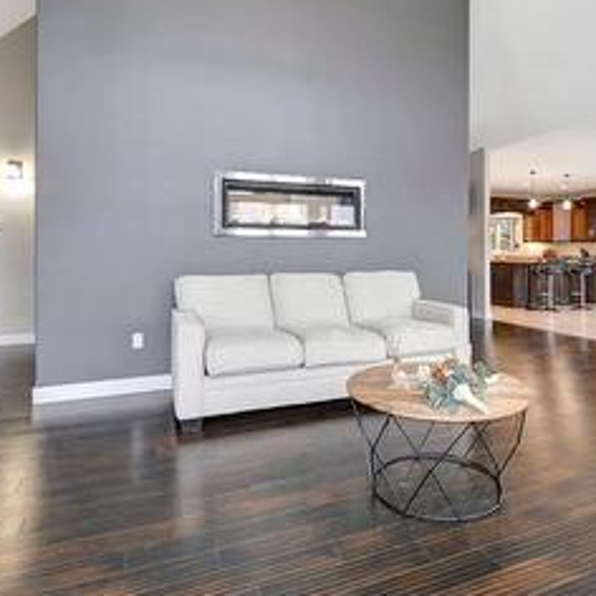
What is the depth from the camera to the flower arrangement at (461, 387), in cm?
212.3
